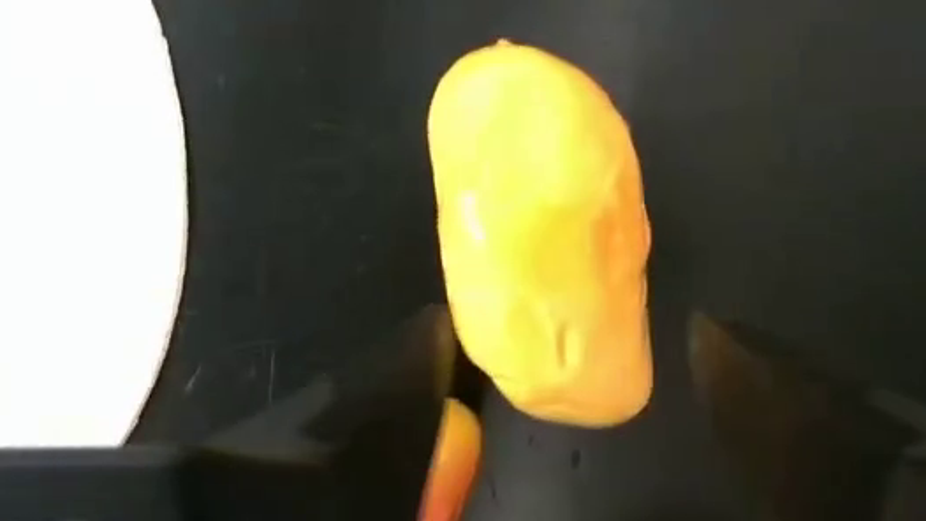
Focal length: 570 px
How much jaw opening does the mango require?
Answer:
5.9 centimetres
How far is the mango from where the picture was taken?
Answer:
14.6 centimetres
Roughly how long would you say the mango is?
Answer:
10.6 centimetres
